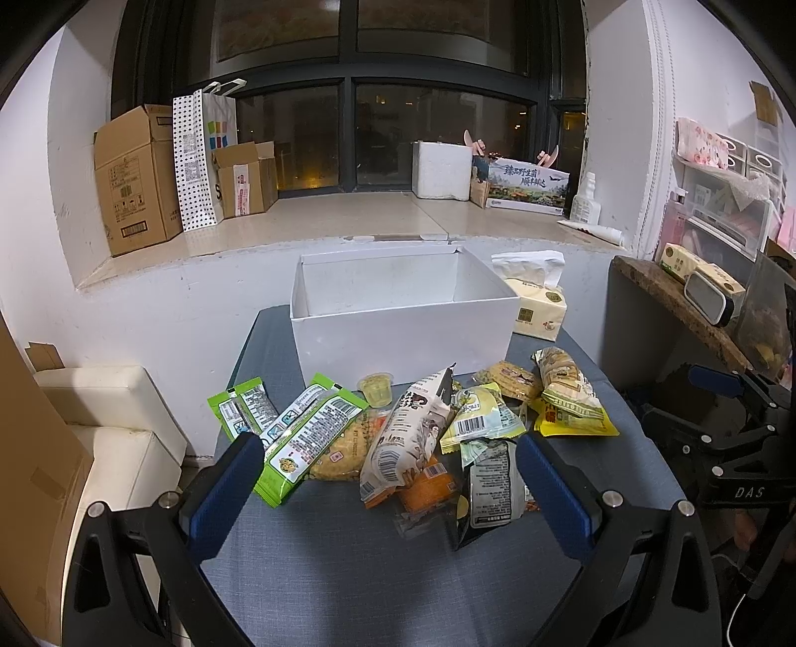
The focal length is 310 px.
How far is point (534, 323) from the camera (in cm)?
48.9
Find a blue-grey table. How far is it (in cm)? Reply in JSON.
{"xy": [348, 572], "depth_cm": 21.6}
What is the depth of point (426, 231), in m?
0.568
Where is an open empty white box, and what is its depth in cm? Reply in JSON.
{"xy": [403, 333], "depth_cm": 36.0}
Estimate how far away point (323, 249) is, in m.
0.533
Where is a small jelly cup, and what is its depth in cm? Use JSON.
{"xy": [376, 390], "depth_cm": 37.3}
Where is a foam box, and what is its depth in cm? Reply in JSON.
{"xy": [441, 168], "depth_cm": 79.6}
